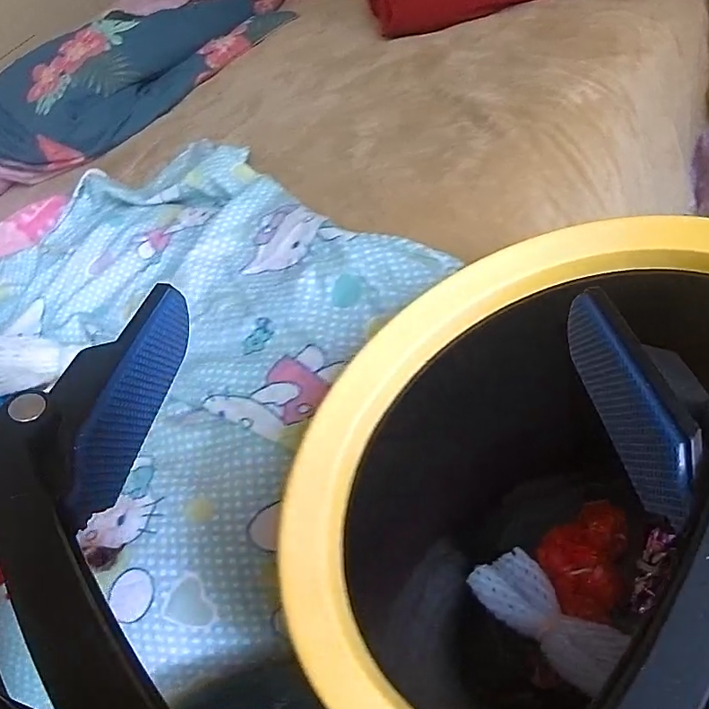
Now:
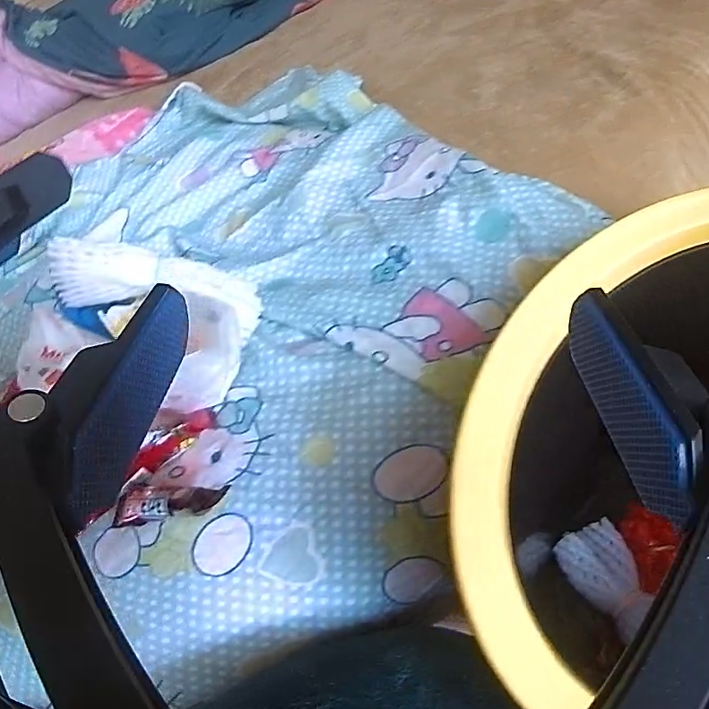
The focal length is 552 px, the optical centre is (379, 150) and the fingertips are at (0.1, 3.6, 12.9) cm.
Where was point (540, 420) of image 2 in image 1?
[383, 476]
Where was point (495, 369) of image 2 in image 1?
[319, 435]
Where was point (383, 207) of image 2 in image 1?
[253, 280]
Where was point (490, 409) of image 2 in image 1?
[317, 472]
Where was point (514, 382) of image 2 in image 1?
[343, 445]
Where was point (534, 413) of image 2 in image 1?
[371, 471]
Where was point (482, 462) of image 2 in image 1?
[308, 519]
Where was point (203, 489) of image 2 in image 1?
[108, 549]
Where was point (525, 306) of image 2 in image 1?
[352, 372]
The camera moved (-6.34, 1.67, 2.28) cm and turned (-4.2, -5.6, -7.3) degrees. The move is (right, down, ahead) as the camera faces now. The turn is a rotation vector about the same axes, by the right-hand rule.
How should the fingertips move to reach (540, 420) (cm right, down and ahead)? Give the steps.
In image 1: (383, 476)
Lens distortion: too large to triangulate
Depth by eye: about 19.1 cm
Right of the camera: about 6.3 cm
Down from the camera: about 10.6 cm
Offset = (right, down, depth) - fingertips = (6.3, 10.6, 19.1) - (0.1, 3.6, 12.9) = (6.2, 7.0, 6.2) cm
Between the fingers? no
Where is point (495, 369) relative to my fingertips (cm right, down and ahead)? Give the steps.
In image 1: (319, 435)
Lens distortion: too large to triangulate
Depth by eye: about 19.7 cm
Right of the camera: about 4.5 cm
Down from the camera: about 8.4 cm
Offset = (right, down, depth) - fingertips = (4.5, 8.4, 19.7) - (0.1, 3.6, 12.9) = (4.4, 4.8, 6.8) cm
Between the fingers? no
